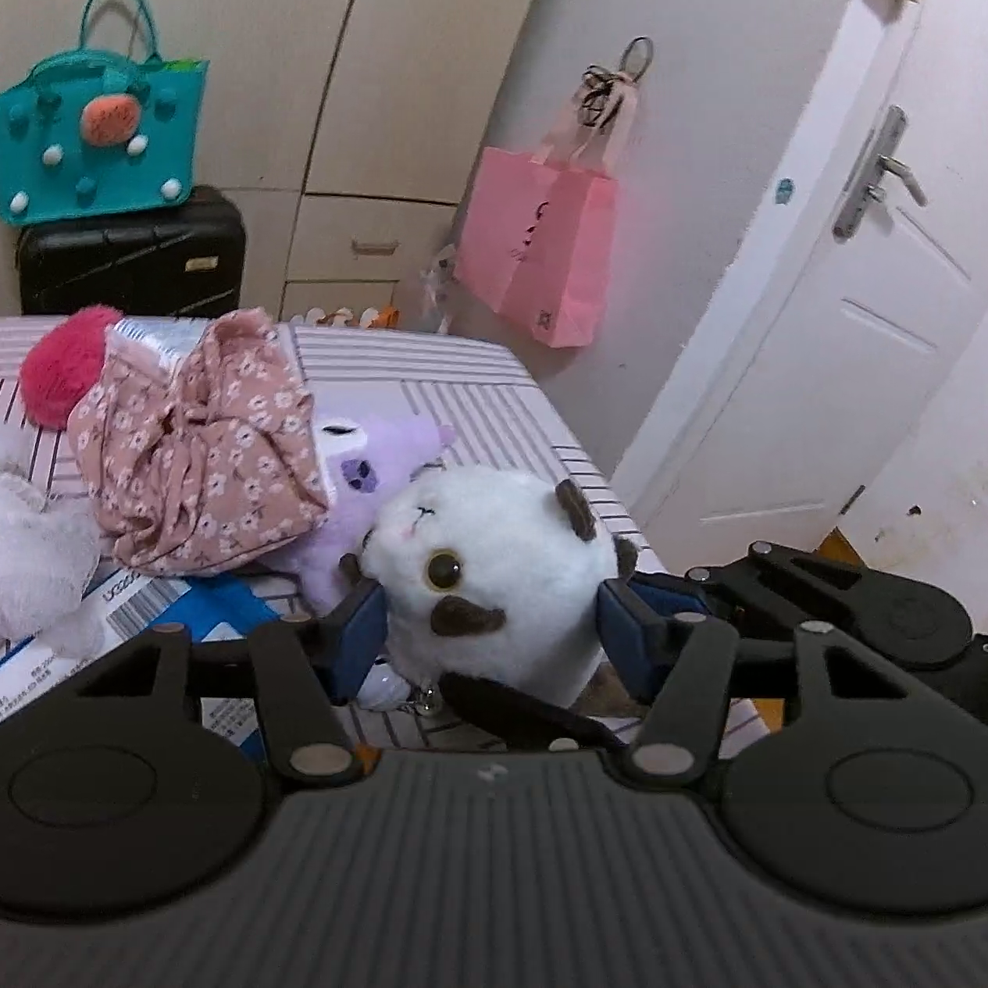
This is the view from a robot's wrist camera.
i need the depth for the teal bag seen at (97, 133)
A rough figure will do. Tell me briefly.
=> Approximately 20 inches.
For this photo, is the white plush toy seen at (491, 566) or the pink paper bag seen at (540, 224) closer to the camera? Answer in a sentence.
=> The nearer one is the white plush toy.
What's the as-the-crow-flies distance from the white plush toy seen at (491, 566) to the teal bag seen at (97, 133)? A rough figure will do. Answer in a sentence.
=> That's roughly 29 inches.
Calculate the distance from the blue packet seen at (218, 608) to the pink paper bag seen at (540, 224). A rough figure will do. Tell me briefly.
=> 32 inches
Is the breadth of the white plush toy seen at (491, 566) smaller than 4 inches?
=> Yes
